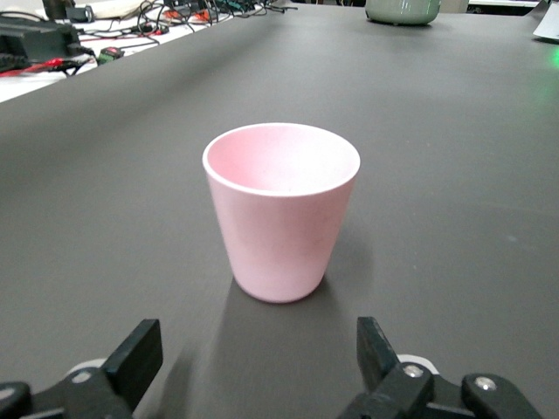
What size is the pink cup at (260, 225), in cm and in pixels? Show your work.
Real size ≈ 9.9 cm
Endpoints: (241, 288), (292, 123)
Size in pixels = √((292 - 241)² + (288 - 123)²) = 173 px
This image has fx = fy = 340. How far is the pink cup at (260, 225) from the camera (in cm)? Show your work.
Depth = focal length · real size / size in pixels = 340 · 9.9 / 173 = 19.5 cm
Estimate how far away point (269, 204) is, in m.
0.141
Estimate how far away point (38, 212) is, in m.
0.254
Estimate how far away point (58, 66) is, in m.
0.553
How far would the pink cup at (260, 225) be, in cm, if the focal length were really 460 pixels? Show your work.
Depth = focal length · real size / size in pixels = 460 · 9.9 / 173 = 26.3 cm
